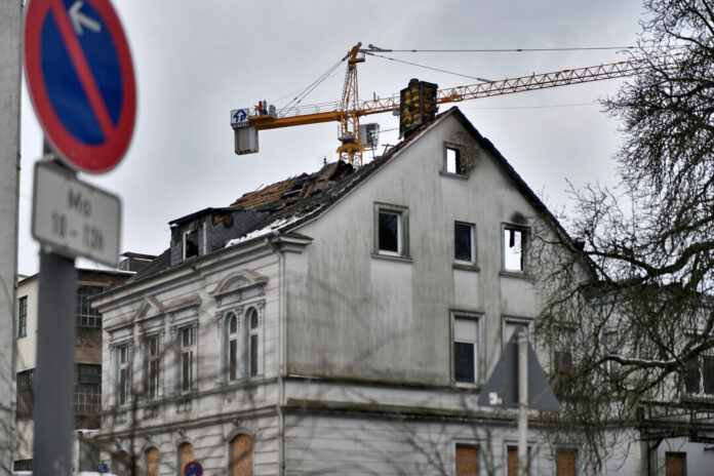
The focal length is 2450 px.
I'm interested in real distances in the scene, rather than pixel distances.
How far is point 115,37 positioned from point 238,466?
312 cm

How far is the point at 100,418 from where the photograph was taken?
11.0 metres

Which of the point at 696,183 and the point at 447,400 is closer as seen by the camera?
the point at 447,400

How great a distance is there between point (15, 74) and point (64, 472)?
20.3m

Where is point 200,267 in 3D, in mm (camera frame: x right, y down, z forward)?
(-4537, 848, 70940)

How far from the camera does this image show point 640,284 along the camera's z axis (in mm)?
44070

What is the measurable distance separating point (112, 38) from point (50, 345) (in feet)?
4.04

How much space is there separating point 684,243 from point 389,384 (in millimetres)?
29498

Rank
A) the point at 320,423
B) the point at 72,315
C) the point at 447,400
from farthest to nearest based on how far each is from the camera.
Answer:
the point at 447,400
the point at 320,423
the point at 72,315

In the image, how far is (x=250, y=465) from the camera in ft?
42.1

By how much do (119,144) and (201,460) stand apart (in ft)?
17.6

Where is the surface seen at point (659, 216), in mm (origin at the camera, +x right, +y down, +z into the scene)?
(5502, -383, 44546)

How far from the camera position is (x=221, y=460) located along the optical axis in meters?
12.1

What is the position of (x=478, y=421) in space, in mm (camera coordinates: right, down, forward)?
(635, 957, 12781)

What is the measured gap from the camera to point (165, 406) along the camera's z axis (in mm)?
10742

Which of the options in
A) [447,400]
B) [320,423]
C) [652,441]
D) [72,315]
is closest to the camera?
[72,315]

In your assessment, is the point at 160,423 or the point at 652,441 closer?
the point at 160,423

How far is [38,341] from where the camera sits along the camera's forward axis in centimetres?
868

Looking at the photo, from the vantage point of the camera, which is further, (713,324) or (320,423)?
(713,324)

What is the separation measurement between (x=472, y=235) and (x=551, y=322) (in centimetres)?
2462

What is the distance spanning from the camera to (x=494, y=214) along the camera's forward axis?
73.9 meters

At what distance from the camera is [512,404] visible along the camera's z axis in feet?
58.6

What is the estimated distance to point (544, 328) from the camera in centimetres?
4868
